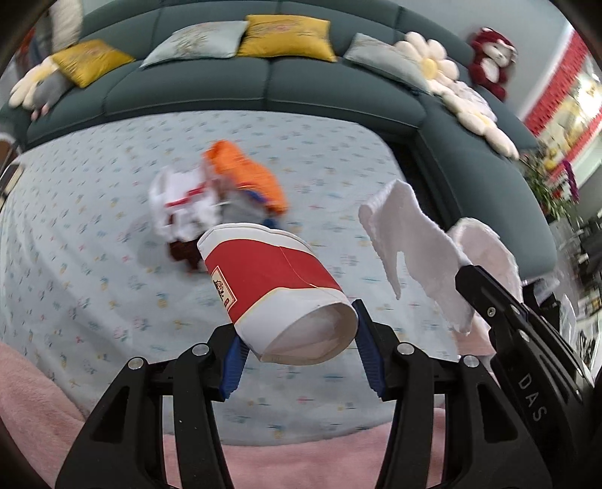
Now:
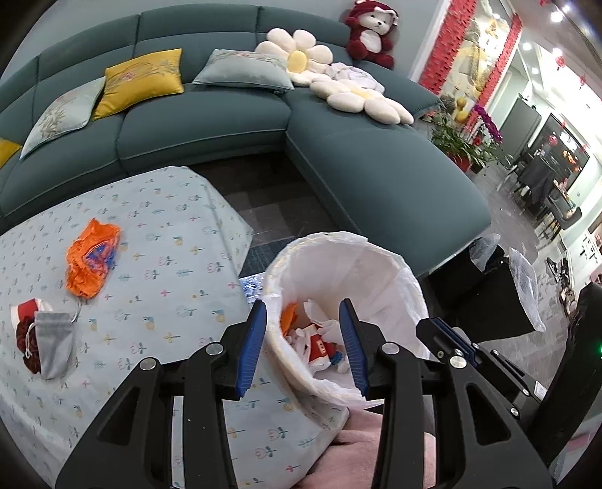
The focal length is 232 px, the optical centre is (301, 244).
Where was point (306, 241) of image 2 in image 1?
[469, 221]
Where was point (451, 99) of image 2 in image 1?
[545, 147]
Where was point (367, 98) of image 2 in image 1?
[487, 125]
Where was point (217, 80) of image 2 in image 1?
[368, 63]
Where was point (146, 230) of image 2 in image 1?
[350, 166]
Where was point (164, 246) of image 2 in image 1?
[371, 185]
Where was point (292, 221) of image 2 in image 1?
hidden
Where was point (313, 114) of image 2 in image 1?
[446, 124]
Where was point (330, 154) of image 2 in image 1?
[459, 163]
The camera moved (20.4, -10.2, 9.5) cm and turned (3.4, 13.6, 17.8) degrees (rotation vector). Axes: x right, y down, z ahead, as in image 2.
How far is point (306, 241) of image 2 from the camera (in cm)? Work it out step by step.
In image 1: (469, 221)
Lens distortion: too large to triangulate
Estimated depth ≈ 34.1 cm
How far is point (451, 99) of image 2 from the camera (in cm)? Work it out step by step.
In image 1: (545, 147)
Lens distortion: too large to triangulate
Estimated depth ≈ 153.4 cm
